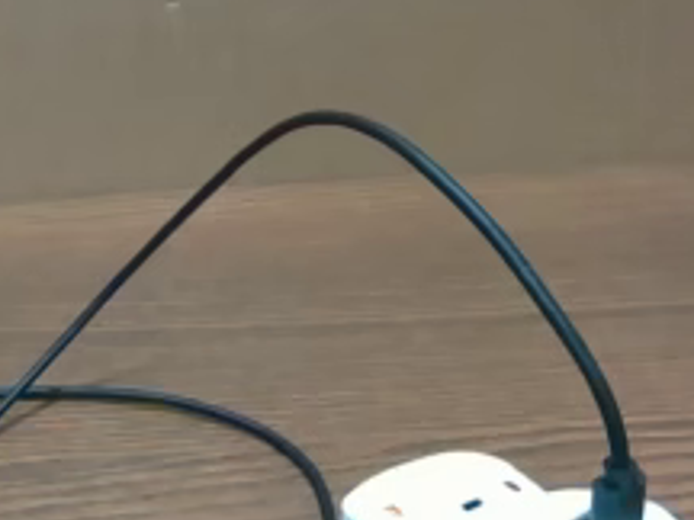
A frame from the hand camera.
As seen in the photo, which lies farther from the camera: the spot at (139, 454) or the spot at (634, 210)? The spot at (634, 210)
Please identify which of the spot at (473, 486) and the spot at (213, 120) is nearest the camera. The spot at (473, 486)
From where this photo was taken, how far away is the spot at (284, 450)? 404 mm
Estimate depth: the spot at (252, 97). 609 mm
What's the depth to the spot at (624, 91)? 642 mm
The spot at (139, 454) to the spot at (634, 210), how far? 321 mm
